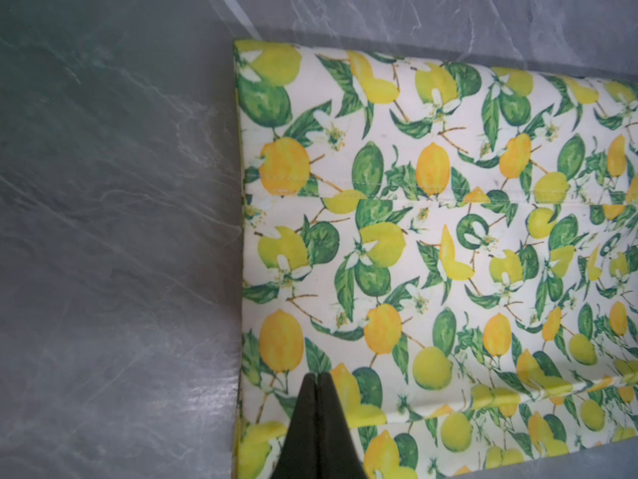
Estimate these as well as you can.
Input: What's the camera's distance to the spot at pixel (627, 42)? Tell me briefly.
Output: Depth: 0.206 m.
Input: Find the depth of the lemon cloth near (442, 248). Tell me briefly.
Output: Roughly 0.149 m.
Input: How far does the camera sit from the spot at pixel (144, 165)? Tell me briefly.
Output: 0.118 m from the camera.
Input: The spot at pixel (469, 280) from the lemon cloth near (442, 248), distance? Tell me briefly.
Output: Close to 0.027 m.
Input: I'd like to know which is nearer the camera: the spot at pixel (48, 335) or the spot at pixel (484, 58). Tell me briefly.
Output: That's the spot at pixel (48, 335).
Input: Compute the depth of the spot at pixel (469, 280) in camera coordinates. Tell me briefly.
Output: I'd estimate 0.156 m.
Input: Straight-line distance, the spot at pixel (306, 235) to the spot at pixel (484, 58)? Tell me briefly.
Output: Close to 0.159 m.
